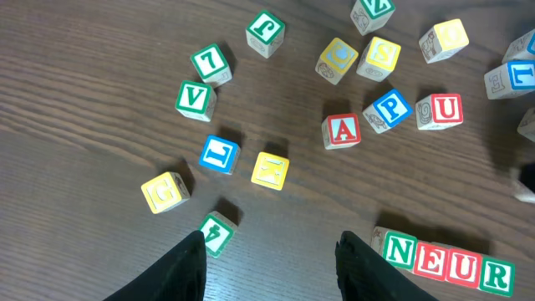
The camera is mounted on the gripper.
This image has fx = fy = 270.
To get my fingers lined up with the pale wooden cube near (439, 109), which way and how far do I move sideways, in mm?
right: 167 mm
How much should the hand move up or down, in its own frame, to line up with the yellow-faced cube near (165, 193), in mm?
down: 75 mm
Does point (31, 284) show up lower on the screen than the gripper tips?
yes
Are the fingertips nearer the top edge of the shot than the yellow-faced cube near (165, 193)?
no
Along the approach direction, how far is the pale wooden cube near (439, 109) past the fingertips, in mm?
186 mm
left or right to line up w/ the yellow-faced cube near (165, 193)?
left
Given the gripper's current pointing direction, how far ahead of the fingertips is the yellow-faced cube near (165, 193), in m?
0.139 m
